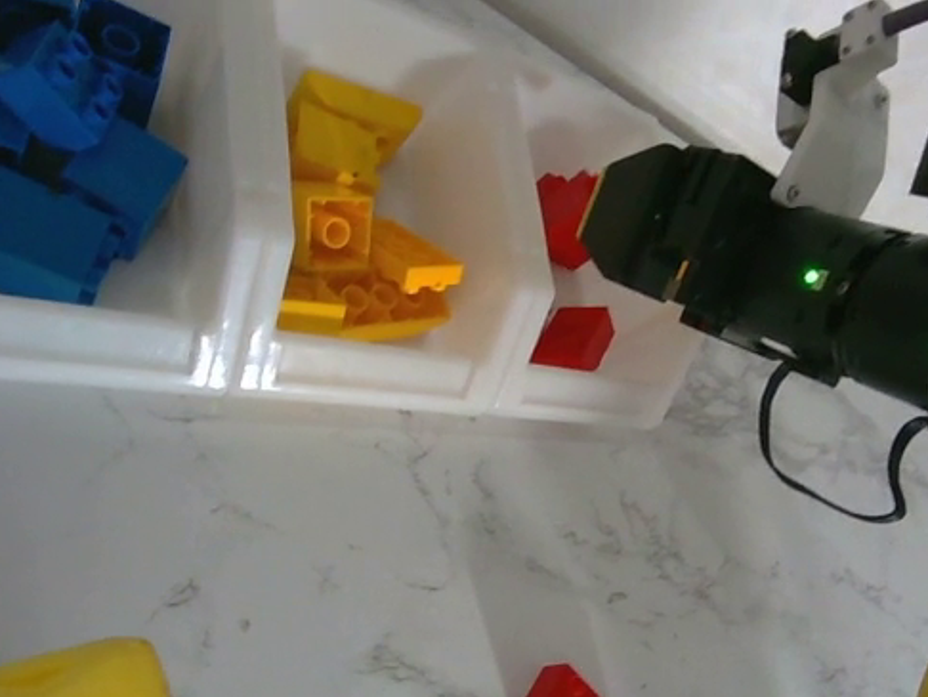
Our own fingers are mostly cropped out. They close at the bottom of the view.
you're the gripper. is the containers seen at (232,358) less than 0.14 m from your fingertips? True or false? false
